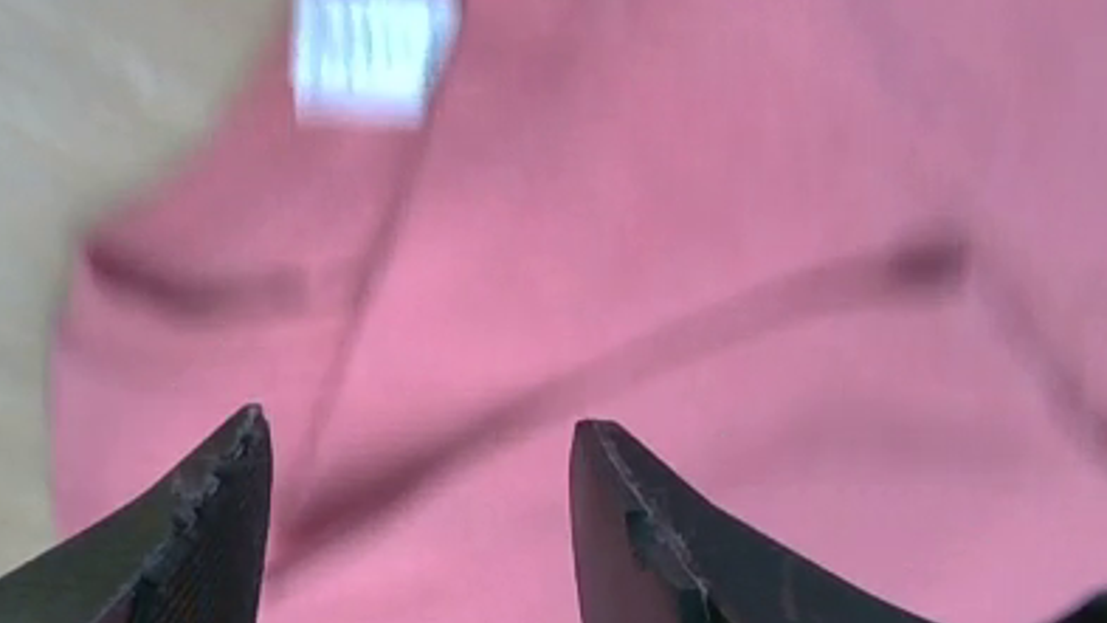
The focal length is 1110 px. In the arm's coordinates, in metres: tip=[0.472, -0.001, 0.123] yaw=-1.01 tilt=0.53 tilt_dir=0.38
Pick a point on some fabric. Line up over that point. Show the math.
Fabric: at (880, 153)
Where the gripper would land: (381, 220)
Error right in the image ≈ 0.116 m
Error up in the image ≈ 0.015 m
Image right, in the arm's axes = (cos(yaw), sin(yaw)) = (cos(-1.01), sin(-1.01)) = (0.532, -0.847)
Image up, in the arm's axes = (-sin(yaw), cos(yaw)) = (0.847, 0.532)
Move = error right × image right + error up × image up = 0.116 × (0.532, -0.847) + 0.015 × (0.847, 0.532) = (0.074, -0.090) m
Target = tip + move = (0.472, -0.001) + (0.074, -0.090) = (0.546, -0.091) m
Distance to move = √(0.074² + (-0.090)²) = 0.117 m
Already lined up (within 0.02 m)? 0.117 ≥ 0.02, so no
